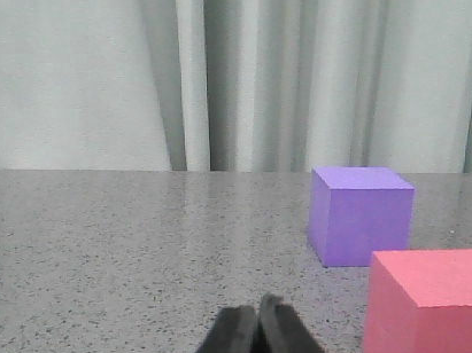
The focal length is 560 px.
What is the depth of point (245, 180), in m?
0.624
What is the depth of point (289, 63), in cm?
65.0
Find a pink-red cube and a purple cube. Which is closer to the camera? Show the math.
Pink-red cube: at (456, 328), depth: about 23.5 cm
Purple cube: at (360, 203), depth: about 39.2 cm
Comparison: 23.5 < 39.2
Closer to the camera: pink-red cube
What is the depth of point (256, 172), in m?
0.669
